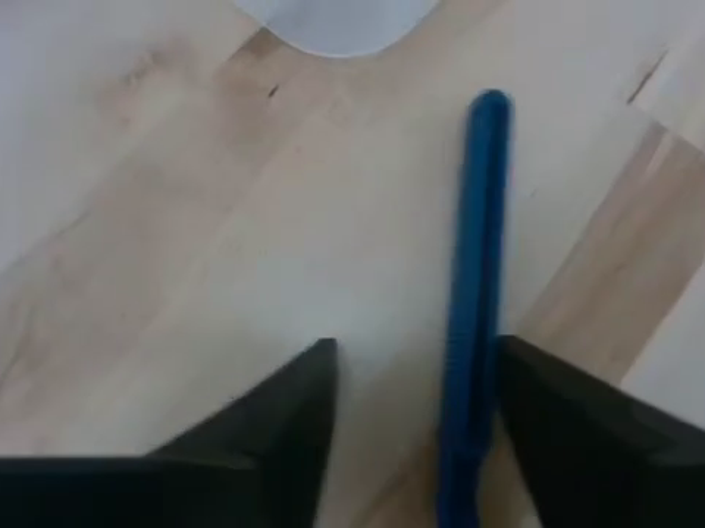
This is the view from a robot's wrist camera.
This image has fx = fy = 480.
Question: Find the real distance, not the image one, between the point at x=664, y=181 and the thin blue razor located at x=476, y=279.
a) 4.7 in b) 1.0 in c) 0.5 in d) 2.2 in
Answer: d

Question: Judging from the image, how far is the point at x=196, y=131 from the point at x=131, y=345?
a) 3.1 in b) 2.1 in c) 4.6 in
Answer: b

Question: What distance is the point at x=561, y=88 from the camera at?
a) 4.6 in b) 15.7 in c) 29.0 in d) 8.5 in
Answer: a

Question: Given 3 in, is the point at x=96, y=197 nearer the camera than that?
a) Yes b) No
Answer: b

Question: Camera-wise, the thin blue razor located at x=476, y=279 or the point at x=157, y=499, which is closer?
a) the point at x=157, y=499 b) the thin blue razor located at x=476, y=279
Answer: a

